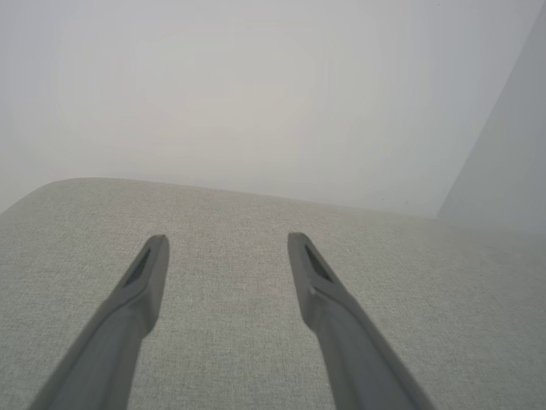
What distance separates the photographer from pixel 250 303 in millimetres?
283

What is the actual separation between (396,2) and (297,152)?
13.77 inches

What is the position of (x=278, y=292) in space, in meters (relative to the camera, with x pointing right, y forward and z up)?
(0.006, 0.305, -0.089)

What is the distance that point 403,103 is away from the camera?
717mm

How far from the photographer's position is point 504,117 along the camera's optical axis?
0.762 meters

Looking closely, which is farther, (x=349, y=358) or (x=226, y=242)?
(x=226, y=242)

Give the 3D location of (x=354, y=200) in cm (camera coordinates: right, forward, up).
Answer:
(20.9, 80.2, 1.1)

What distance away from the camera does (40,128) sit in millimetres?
611

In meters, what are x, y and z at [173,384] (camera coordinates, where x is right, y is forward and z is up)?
(-0.072, 0.205, -0.131)

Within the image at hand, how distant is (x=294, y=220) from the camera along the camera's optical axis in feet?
1.471

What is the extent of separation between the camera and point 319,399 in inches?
8.75

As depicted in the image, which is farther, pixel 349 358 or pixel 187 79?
pixel 187 79

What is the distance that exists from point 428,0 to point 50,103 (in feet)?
2.680

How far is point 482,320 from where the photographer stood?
0.336m

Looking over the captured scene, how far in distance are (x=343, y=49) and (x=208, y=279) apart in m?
0.571

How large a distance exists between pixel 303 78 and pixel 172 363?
2.003ft

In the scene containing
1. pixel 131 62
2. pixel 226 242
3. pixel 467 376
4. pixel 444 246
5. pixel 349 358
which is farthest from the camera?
pixel 131 62

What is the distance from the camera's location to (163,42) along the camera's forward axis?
1.921 ft

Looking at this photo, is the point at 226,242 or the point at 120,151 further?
the point at 120,151

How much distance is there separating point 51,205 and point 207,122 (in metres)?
0.378

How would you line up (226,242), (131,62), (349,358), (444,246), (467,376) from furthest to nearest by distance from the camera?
(131,62) → (444,246) → (226,242) → (467,376) → (349,358)

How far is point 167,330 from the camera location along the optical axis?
0.239m

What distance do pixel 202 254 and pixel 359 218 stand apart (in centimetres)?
28.0
